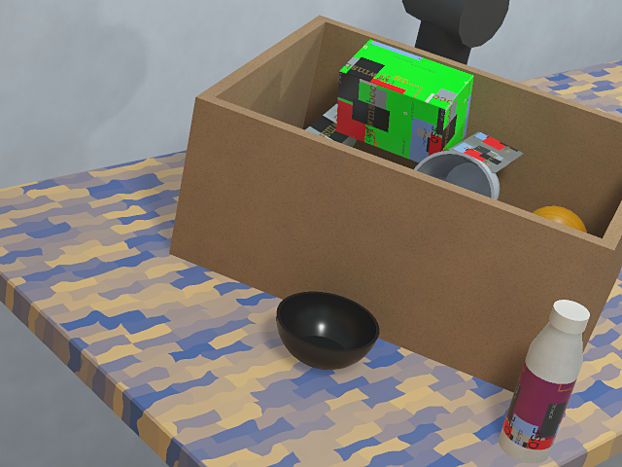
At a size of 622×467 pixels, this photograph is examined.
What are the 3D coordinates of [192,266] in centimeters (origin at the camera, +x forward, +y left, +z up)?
(128.8, 11.5, -3.2)

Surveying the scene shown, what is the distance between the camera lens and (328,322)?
122.3cm

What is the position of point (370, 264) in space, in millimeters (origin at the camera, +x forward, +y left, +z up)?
(1214, -55, -28)

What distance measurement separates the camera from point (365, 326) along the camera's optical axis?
1206mm

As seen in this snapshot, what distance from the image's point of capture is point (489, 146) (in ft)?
4.50

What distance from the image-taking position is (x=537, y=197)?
1437 millimetres

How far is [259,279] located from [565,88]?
2.622ft

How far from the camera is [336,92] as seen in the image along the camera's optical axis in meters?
1.48

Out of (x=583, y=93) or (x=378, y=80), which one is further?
(x=583, y=93)

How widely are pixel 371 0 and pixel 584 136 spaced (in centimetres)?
56.6

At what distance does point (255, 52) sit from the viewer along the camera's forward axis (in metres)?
1.76

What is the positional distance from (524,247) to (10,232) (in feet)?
1.61

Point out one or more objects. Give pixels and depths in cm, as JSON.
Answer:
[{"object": "bowl", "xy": [326, 329], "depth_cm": 122.2}, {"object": "box", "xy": [402, 102], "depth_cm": 133.1}]

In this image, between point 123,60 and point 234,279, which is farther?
point 123,60

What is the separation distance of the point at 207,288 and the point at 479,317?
260mm

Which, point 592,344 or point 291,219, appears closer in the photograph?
point 291,219

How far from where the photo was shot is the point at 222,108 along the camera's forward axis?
1211 mm

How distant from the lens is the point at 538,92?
1.40 meters
